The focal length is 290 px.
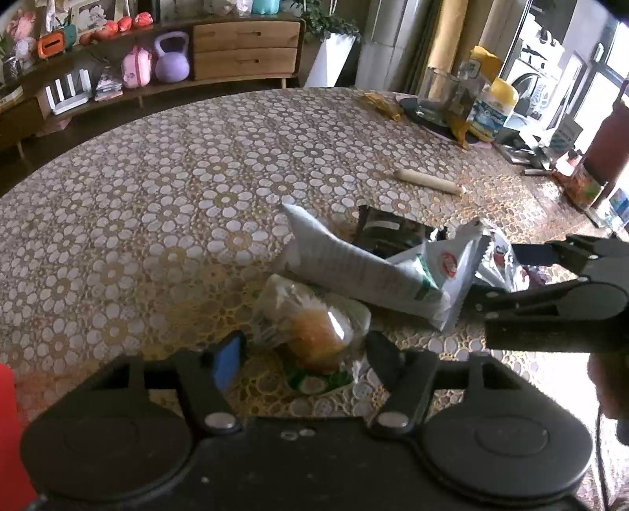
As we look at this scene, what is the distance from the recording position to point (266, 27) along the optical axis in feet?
3.235

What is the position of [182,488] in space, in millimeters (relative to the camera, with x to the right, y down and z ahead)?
(-23, 40, 38)

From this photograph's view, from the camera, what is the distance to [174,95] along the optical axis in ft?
4.160

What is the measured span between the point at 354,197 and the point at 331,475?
229 mm

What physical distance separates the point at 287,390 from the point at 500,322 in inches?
4.80

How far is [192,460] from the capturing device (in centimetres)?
4.6

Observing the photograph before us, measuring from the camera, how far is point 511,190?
314 mm

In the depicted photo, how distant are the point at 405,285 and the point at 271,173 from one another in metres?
0.167

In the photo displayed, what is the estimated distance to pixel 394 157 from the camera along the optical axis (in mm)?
299

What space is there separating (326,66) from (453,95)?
3.950 feet

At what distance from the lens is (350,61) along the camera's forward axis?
143.0 centimetres

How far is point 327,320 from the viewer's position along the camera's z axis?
0.141 metres

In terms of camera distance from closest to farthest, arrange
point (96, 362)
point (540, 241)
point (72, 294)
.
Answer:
point (96, 362) → point (72, 294) → point (540, 241)

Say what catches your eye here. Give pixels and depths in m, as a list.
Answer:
- floral table (157, 188): 0.226 m
- bun pack (310, 334): 0.137 m

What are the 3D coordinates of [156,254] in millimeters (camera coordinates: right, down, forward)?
(-108, -9, 188)

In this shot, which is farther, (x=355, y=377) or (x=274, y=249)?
(x=274, y=249)

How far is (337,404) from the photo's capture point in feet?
0.493

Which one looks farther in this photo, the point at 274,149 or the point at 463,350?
the point at 274,149
